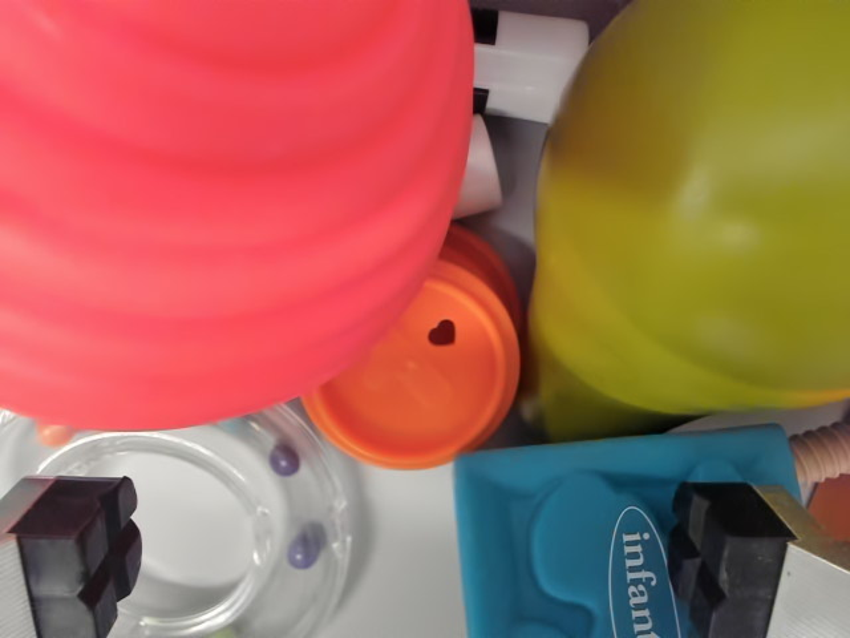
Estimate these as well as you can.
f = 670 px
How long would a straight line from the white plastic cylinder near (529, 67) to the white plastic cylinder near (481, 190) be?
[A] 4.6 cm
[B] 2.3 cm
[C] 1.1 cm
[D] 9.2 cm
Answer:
B
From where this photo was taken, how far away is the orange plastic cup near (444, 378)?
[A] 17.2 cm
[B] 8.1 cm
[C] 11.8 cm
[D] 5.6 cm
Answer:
C
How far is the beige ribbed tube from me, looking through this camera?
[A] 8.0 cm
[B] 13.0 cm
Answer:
B
